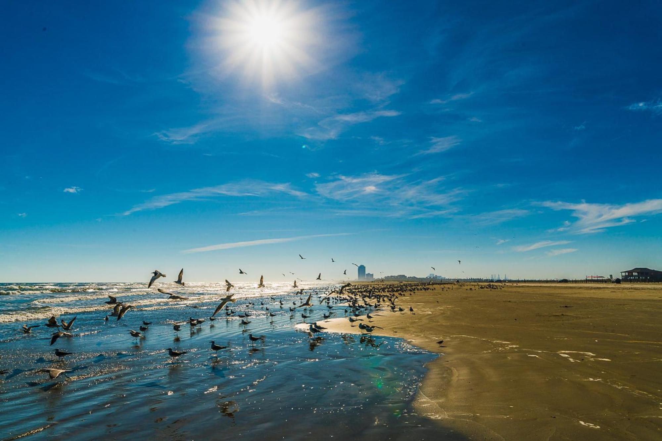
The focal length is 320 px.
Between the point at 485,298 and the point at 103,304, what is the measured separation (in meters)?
52.7

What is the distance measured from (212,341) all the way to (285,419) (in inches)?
342

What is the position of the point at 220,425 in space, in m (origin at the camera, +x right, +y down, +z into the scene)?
(-2.48, 4.60, 7.17)

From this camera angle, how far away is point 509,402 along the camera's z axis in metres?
7.78

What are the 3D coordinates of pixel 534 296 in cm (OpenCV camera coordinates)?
(2611, 979, 4119)

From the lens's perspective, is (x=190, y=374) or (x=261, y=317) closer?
(x=190, y=374)

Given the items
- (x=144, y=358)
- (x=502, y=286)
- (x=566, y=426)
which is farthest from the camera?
(x=502, y=286)

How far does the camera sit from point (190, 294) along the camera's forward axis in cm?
7838

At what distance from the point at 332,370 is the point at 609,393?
7.73 meters

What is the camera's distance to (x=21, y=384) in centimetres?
1105

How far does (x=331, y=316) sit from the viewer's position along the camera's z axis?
28891 millimetres

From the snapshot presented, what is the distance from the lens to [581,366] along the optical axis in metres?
9.96

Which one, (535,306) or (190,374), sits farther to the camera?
(535,306)

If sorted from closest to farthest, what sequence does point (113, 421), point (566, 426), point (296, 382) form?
point (566, 426) → point (113, 421) → point (296, 382)

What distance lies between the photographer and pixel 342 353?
561 inches

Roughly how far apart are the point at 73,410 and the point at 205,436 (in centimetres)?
464

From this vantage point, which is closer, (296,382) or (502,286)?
(296,382)

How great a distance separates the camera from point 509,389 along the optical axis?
8.59 metres

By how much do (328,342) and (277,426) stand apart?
388 inches

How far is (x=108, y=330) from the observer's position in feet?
77.1

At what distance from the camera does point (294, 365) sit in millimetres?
12430

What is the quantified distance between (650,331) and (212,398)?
18.2m

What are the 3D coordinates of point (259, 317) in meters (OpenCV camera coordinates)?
(-6.89, 9.28, 30.64)
